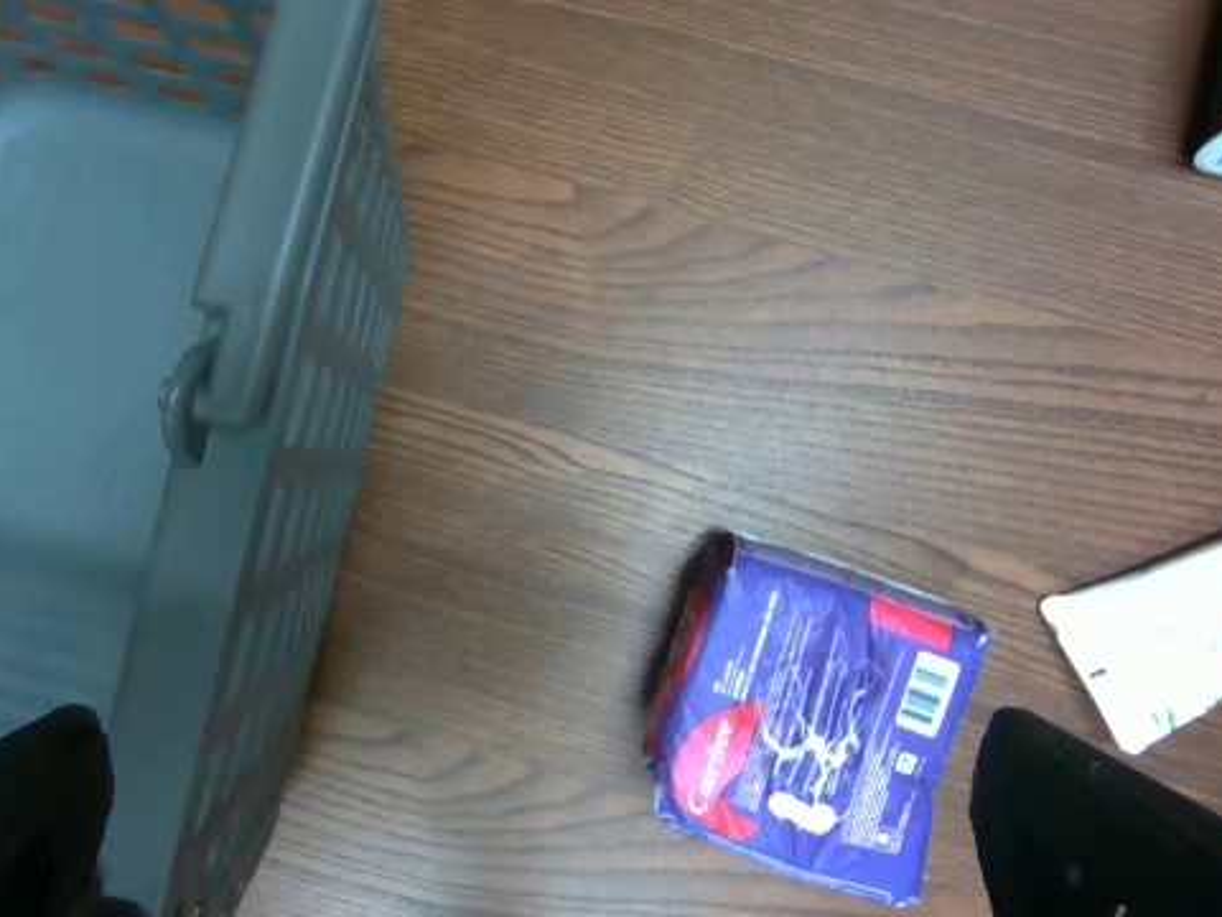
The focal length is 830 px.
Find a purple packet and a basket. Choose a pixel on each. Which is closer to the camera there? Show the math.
Purple packet: at (826, 663), depth ≈ 34.7 cm
Basket: at (19, 174), depth ≈ 41.8 cm
Comparison: 34.7 < 41.8
Answer: purple packet
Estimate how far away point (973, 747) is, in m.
0.09
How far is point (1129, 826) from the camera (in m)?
0.07
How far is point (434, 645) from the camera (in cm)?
41.1
